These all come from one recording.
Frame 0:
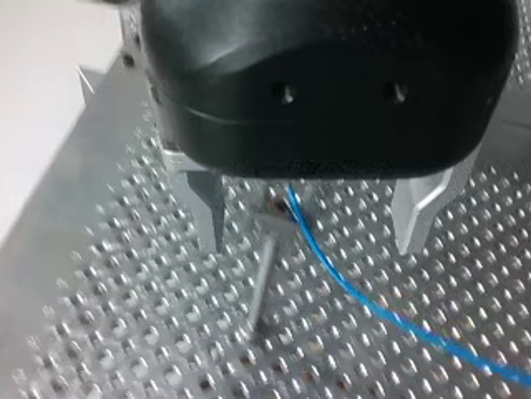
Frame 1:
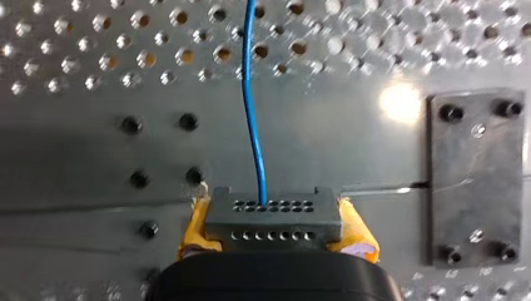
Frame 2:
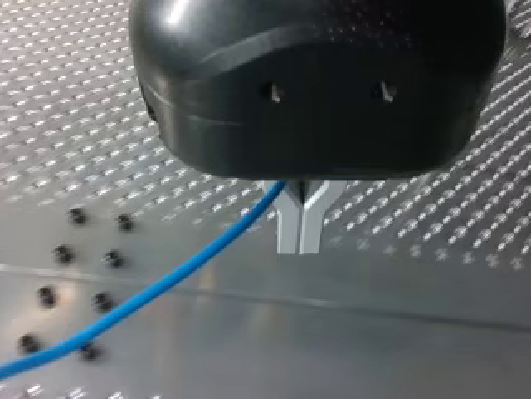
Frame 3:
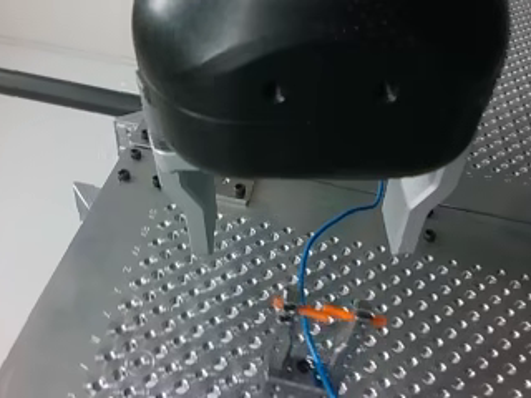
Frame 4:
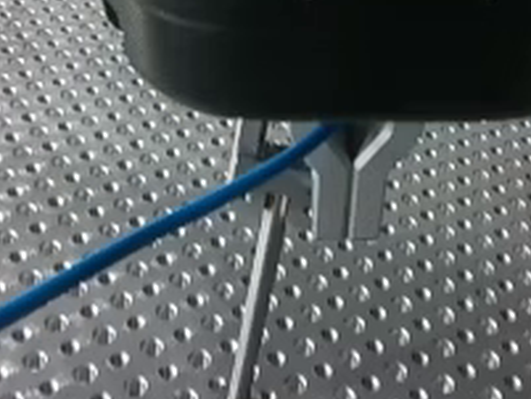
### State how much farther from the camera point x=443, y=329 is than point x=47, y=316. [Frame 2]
4.4 centimetres.

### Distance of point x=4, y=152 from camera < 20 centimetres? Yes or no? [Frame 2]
No.

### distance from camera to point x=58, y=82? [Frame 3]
58.2 centimetres.

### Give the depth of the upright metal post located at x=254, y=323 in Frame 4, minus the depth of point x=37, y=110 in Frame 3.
-134.1 centimetres.

